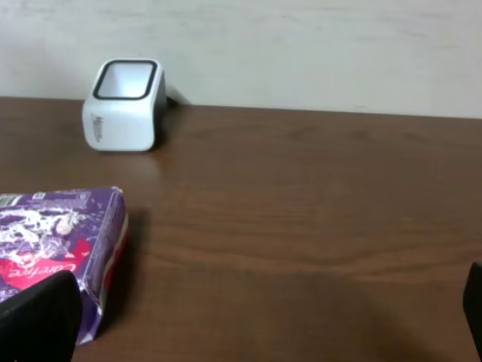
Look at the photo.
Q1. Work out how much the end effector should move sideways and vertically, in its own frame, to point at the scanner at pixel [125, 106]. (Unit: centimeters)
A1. The gripper should go 17.2 cm to the left and 5.8 cm down.

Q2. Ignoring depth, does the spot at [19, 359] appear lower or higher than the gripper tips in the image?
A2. The spot at [19, 359] is lower in the image.

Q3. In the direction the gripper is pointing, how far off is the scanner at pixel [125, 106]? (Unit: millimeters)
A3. Still 376 mm.

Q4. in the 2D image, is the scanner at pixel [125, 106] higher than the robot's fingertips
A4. Yes.

